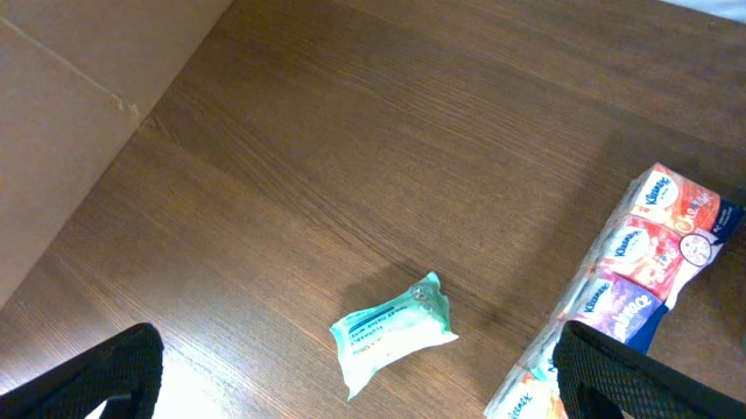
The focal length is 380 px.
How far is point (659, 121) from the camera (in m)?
0.391
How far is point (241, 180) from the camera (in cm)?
46.2
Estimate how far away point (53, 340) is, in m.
0.446
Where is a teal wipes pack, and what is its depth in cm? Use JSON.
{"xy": [391, 329], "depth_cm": 33.7}
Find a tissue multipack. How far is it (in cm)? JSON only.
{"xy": [637, 274], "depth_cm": 30.1}
